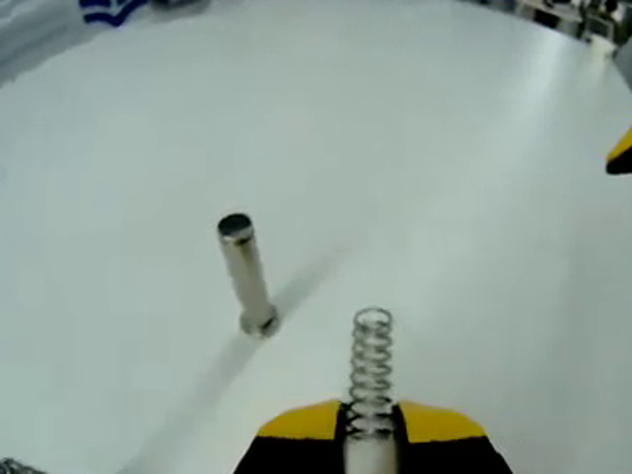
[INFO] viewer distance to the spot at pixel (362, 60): 15.5 inches
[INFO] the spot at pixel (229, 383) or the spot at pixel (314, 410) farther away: the spot at pixel (229, 383)
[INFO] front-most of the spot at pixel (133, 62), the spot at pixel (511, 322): the spot at pixel (511, 322)
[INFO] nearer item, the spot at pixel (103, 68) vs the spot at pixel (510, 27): the spot at pixel (103, 68)
